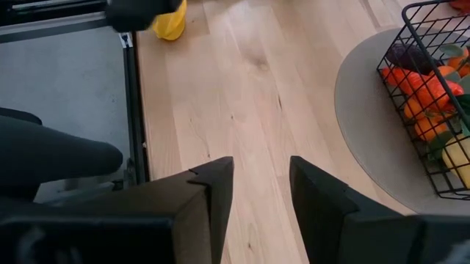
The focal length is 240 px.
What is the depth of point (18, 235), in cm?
3.6
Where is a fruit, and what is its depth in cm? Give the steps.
Pixel: (428, 129)
Edge pixels: (423, 118), (436, 136)
Apparent size = sqrt((436 - 423)^2 + (136 - 118)^2) = 22 px
Physical size: about 3.0 cm
Depth = focal length * physical size / apparent size = 240 * 3.0 / 22 = 32.7 cm
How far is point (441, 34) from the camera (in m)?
0.48
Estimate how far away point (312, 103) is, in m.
0.42
